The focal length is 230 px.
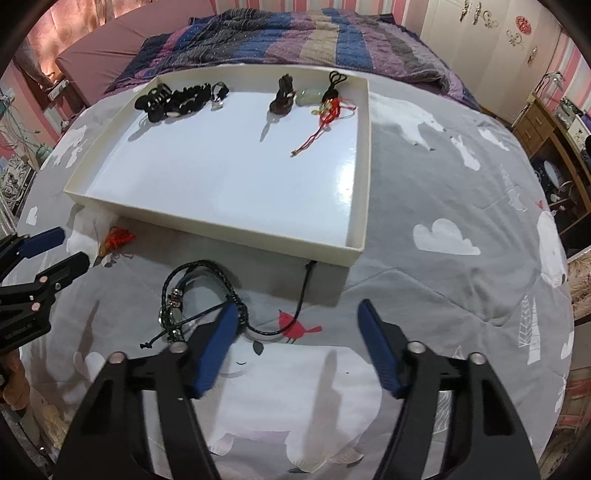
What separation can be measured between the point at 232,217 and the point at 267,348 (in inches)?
4.09

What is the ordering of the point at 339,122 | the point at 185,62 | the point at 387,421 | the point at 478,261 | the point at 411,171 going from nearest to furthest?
the point at 387,421, the point at 478,261, the point at 411,171, the point at 339,122, the point at 185,62

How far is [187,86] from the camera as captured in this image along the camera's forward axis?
0.840 ft

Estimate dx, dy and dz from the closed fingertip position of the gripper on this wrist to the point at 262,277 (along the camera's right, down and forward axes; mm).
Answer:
(-26, -12, 31)

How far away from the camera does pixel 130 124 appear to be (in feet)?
0.770

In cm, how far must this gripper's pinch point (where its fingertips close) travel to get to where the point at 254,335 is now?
4.3

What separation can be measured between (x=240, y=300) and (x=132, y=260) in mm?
109

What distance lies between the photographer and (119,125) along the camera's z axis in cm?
21.5

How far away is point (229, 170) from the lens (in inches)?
7.78

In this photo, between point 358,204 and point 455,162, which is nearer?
point 358,204

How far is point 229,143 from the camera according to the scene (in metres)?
0.212

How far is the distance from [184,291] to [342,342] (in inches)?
4.77

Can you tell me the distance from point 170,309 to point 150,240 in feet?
0.229

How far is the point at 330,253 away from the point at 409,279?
72 mm

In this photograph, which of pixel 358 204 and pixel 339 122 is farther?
pixel 339 122

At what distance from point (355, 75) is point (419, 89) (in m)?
0.116

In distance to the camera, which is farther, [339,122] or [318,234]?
[339,122]

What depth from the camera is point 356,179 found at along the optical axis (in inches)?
7.57

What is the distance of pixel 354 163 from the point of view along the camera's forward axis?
0.661ft

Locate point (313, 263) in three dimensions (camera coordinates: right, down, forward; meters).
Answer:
(0.012, 0.015, 0.163)

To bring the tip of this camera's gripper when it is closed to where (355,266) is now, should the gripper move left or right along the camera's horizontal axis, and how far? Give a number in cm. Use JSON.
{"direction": "right", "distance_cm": 4.3}

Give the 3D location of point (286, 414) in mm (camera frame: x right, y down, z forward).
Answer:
(-7, 117, 122)

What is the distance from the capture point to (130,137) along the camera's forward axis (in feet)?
0.744

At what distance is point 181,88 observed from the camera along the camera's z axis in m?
0.259

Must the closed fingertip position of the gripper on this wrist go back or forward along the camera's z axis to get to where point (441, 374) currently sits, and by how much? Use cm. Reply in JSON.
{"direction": "back", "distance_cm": 7.0}

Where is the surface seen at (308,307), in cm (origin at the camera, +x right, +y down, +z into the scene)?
(0.9, 4.4, 15.3)

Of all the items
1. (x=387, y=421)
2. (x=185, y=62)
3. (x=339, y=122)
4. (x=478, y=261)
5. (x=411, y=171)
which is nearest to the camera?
(x=387, y=421)
